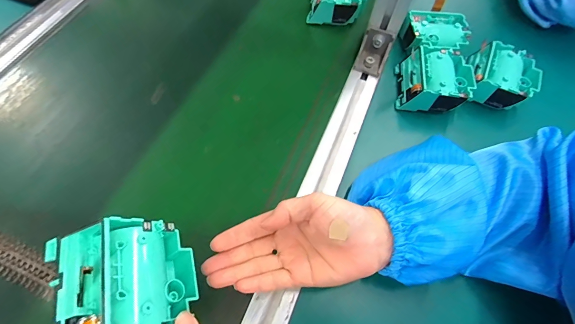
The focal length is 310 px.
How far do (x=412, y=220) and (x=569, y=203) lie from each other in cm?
12.0

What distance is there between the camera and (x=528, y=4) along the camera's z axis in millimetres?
445

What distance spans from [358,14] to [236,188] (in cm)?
30.4

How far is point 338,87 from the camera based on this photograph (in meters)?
0.411

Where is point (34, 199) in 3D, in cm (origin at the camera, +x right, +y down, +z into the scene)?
(-27.0, 4.0, 33.4)

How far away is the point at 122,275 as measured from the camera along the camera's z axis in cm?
18.8

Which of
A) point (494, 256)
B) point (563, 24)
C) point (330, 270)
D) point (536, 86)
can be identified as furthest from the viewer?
point (563, 24)

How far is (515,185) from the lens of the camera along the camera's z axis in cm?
26.1

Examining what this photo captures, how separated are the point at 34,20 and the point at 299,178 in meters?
0.443

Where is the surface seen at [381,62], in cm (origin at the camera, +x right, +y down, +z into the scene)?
(12.4, -13.1, 41.3)

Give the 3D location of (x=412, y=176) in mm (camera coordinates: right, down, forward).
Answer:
(107, 12, 267)

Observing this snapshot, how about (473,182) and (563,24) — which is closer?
(473,182)

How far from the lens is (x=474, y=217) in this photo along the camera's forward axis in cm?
24.3

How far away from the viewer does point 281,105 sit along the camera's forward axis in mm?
395

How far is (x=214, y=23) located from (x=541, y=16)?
1.582 feet

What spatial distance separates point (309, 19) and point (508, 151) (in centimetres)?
31.4

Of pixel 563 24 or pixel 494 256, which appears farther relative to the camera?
pixel 563 24

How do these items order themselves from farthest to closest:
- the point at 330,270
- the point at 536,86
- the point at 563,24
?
the point at 563,24 > the point at 536,86 > the point at 330,270

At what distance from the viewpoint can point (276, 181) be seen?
13.32 inches

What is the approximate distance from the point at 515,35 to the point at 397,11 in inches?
10.02

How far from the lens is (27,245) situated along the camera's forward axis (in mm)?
299

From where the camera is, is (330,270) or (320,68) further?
(320,68)

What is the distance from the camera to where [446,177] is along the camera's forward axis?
0.253 m
